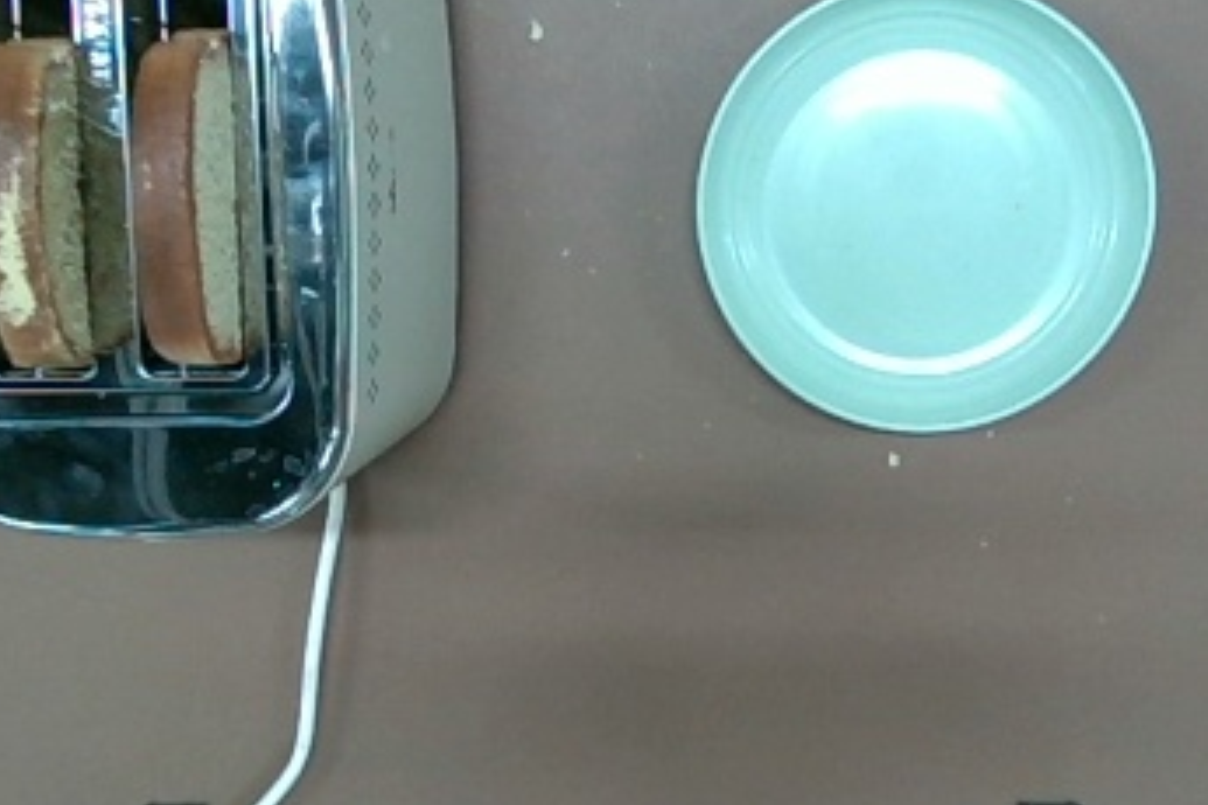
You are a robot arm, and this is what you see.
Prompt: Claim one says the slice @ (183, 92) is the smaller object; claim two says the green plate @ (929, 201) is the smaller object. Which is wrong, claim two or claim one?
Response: Claim two

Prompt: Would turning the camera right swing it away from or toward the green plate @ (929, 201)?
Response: Toward

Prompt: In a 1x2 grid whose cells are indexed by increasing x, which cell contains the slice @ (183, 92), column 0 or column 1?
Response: Column 0

